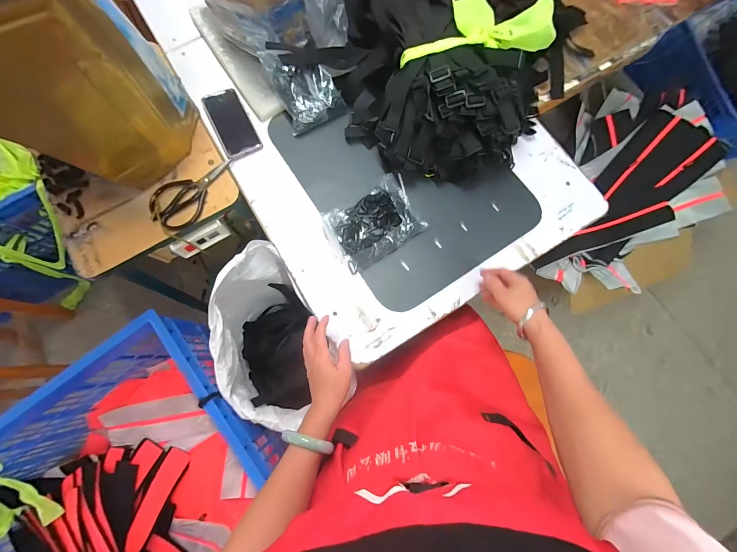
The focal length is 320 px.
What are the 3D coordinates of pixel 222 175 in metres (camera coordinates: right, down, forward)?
(-0.297, -0.204, 0.643)

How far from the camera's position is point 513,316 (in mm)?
450

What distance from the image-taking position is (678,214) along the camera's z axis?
1.001m

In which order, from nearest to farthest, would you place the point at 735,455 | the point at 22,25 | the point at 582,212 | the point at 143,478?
1. the point at 22,25
2. the point at 582,212
3. the point at 143,478
4. the point at 735,455

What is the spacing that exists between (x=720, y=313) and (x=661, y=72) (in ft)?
3.111

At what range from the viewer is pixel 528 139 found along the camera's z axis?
0.650 metres

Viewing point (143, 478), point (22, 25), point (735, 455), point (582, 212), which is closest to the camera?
point (22, 25)

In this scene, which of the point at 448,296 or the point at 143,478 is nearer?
the point at 448,296

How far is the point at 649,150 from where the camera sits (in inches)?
39.55

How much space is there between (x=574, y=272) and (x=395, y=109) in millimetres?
726

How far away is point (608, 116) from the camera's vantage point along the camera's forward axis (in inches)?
41.11

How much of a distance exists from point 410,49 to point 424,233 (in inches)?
12.71

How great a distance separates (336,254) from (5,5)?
497 millimetres

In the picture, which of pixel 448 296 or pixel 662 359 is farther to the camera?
pixel 662 359

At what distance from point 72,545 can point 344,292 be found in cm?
108.0

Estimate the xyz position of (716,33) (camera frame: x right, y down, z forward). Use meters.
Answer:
(1.278, -0.891, 1.163)

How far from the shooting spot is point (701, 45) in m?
1.194

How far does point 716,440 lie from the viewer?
108.7cm

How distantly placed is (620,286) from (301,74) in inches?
39.08

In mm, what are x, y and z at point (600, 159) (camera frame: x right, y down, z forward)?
(772, -388, 1051)

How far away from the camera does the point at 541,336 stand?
0.414 meters

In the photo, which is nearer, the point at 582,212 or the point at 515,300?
the point at 515,300

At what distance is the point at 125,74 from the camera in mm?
471
